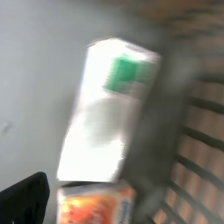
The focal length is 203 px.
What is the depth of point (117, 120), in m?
0.20
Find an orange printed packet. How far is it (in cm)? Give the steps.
Pixel: (96, 202)
Edge pixels: (57, 202), (133, 202)
Apparent size = 133 - 57 = 76 px
Actual size: about 7.5 cm
Depth = focal length * actual size / apparent size = 203 * 7.5 / 76 = 20.0 cm
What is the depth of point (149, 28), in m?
0.19
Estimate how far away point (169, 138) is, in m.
0.24
